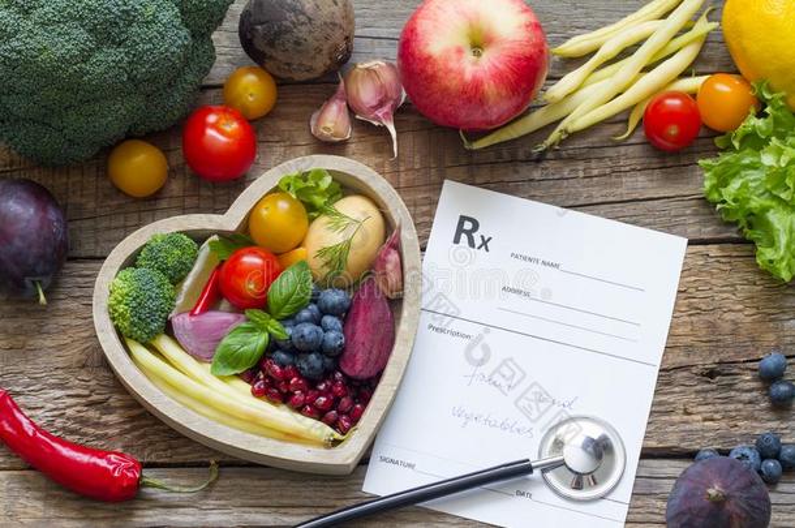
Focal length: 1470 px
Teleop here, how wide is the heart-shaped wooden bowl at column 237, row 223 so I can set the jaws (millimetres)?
159 mm
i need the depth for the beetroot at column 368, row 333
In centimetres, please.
72.7 cm
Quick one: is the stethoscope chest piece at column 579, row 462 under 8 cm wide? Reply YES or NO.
YES
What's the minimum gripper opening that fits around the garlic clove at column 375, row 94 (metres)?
0.030 m
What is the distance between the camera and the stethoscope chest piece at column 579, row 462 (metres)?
0.749 m
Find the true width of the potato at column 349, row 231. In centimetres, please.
3.6 cm
